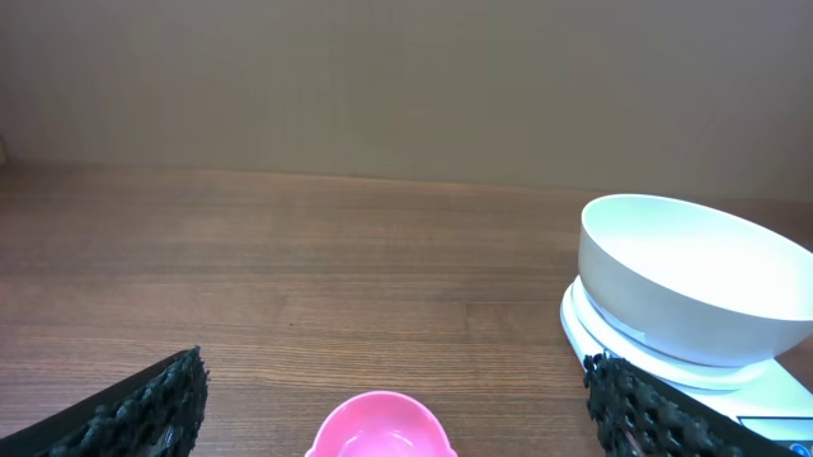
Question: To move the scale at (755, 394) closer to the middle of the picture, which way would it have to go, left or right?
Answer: Left

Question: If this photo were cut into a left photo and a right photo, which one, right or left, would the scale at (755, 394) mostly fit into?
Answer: Right

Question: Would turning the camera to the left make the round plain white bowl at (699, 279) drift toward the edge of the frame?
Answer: Yes

